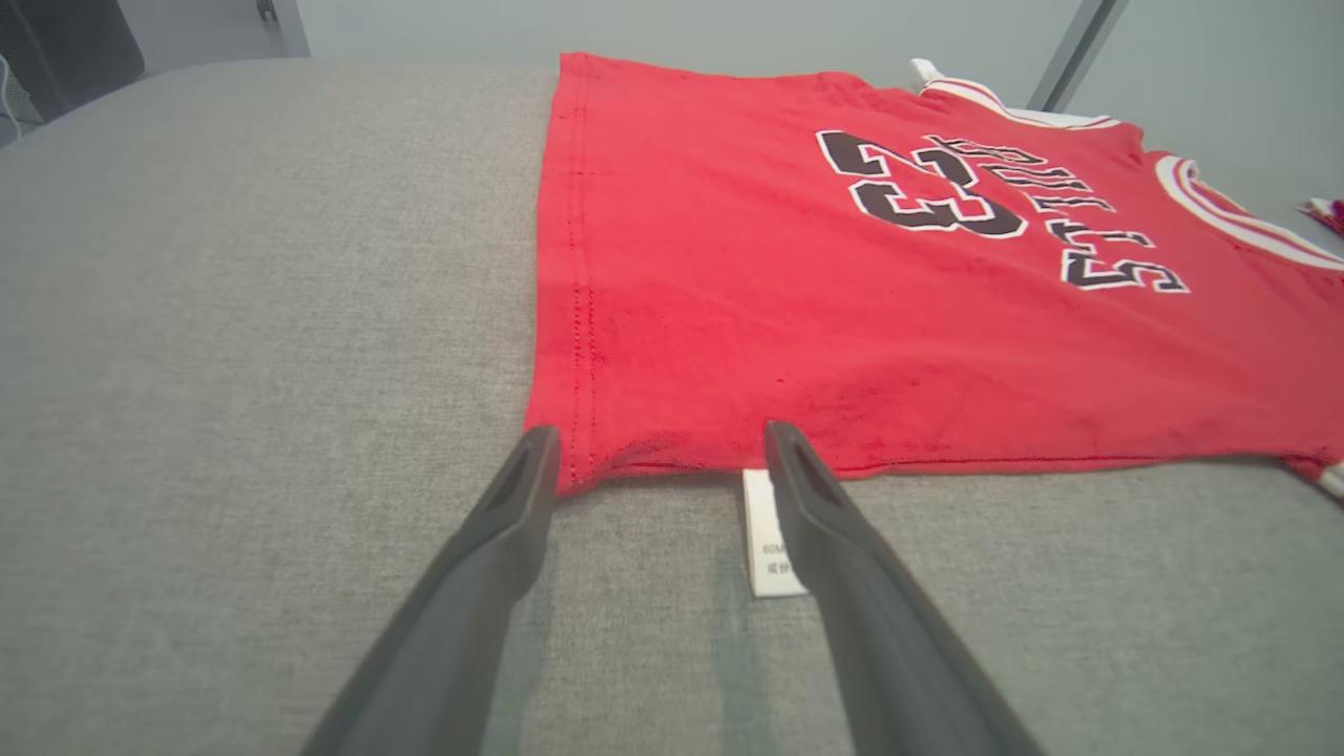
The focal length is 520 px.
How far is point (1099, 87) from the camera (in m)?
0.698
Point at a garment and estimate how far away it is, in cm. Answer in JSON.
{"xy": [921, 274], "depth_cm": 21.1}
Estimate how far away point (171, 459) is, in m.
0.133
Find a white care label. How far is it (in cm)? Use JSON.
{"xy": [777, 584], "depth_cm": 13.0}
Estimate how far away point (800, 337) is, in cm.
17.8
